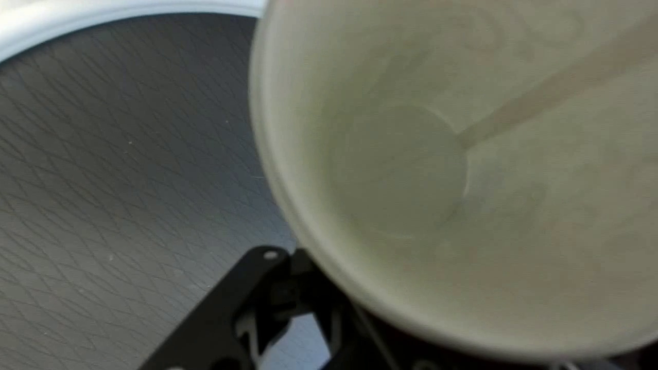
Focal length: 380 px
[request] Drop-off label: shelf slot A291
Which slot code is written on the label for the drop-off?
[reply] A291
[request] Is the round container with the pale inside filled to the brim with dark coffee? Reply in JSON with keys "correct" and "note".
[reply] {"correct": false, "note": "No dark coffee is visible; the container looks empty"}
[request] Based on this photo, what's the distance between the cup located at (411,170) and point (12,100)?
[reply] 208 millimetres
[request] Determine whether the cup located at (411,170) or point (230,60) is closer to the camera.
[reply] the cup located at (411,170)
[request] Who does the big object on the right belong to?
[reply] Can't tell from the photo
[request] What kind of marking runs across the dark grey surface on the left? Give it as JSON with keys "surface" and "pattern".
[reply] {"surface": "dark grey", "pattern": "thin, crisscrossing dark lines"}
